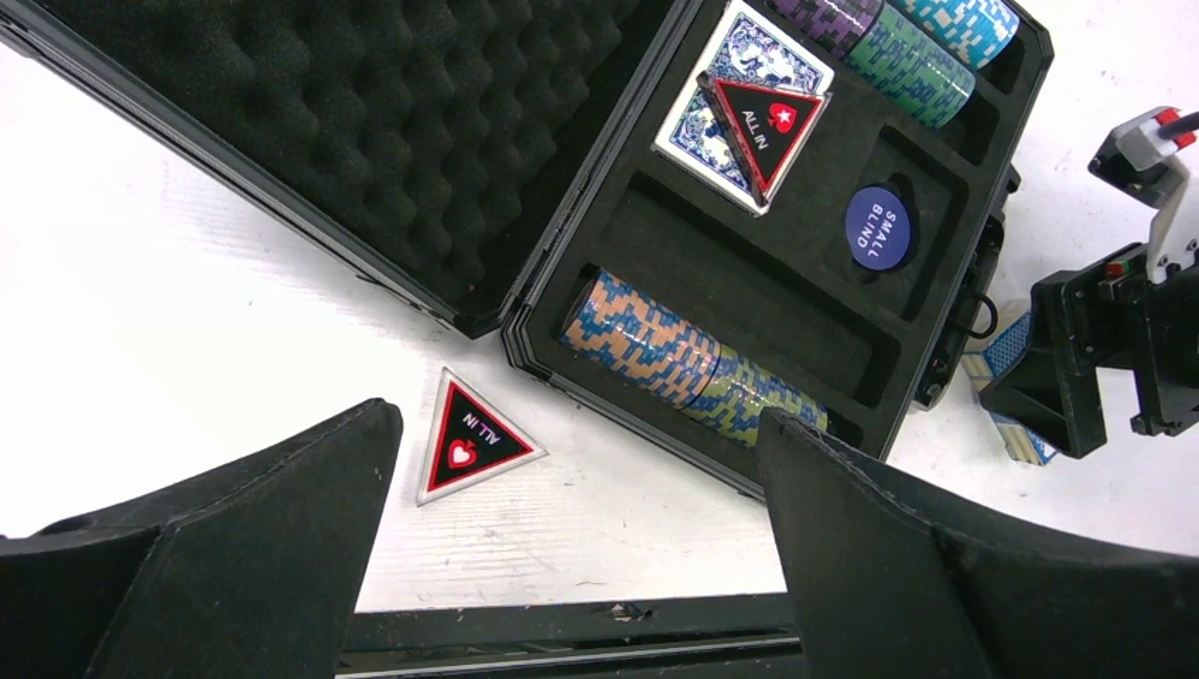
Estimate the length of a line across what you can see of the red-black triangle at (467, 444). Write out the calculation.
Real size ≈ 4.9 cm
Endpoints: (431, 491), (492, 414)
Apparent size = sqrt((492 - 431)^2 + (491 - 414)^2) = 98 px
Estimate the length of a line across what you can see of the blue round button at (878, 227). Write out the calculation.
Real size ≈ 4.8 cm
Endpoints: (878, 187), (878, 270)
Apparent size = 270 - 187 = 83 px
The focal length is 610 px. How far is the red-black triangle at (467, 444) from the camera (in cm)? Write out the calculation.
Depth = focal length * real size / apparent size = 610 * 4.9 / 98 = 30.5 cm
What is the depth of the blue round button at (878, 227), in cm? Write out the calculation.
Depth = focal length * real size / apparent size = 610 * 4.8 / 83 = 35.3 cm
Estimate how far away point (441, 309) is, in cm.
23.6
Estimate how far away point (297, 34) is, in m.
0.182
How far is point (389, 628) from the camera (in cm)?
30.5
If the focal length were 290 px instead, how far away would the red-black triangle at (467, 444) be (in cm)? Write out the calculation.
Depth = focal length * real size / apparent size = 290 * 4.9 / 98 = 14.5 cm
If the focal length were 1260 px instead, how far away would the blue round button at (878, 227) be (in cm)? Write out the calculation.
Depth = focal length * real size / apparent size = 1260 * 4.8 / 83 = 72.9 cm
